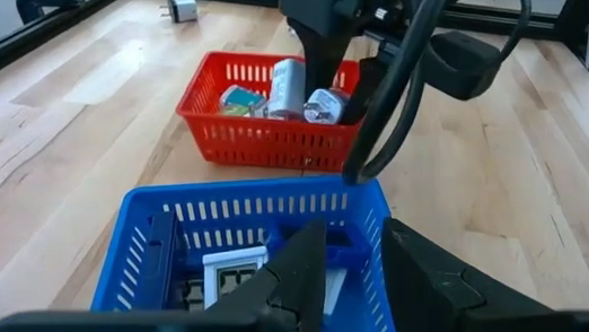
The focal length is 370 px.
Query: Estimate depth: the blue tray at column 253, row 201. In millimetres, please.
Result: That's 234mm.
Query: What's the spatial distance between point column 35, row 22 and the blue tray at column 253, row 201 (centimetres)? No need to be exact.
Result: ~45cm
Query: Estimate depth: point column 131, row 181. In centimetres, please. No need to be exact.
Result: Approximately 31cm.
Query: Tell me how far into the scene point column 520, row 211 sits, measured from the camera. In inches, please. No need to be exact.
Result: Depth: 11in.
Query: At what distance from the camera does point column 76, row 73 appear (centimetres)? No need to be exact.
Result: Its depth is about 44cm.
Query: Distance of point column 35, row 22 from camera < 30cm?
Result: no
